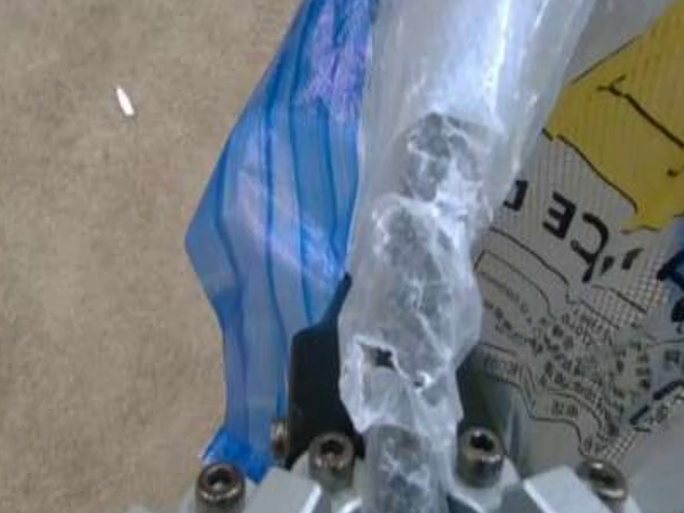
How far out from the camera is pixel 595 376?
0.251m

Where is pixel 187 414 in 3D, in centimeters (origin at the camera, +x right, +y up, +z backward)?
(-12.0, -9.2, -42.0)

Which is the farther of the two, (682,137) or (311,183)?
(682,137)

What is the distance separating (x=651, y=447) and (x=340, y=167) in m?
0.183

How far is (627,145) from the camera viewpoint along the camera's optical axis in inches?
7.61

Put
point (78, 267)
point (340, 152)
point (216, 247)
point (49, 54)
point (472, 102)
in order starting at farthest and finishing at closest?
point (49, 54) → point (78, 267) → point (216, 247) → point (340, 152) → point (472, 102)

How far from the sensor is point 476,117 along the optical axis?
0.111 metres

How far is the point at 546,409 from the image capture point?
27.3 cm

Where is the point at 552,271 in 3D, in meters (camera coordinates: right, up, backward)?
(0.089, -0.005, -0.240)

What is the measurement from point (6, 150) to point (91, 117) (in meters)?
0.075

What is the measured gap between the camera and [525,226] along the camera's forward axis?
0.772 ft

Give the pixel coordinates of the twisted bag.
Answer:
(416, 250)

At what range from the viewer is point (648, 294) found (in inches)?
8.58

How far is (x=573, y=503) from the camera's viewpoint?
0.276ft

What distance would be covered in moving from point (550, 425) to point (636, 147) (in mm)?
122

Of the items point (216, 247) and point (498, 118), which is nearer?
point (498, 118)

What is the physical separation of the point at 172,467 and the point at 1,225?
0.214m

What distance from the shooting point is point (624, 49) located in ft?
0.576
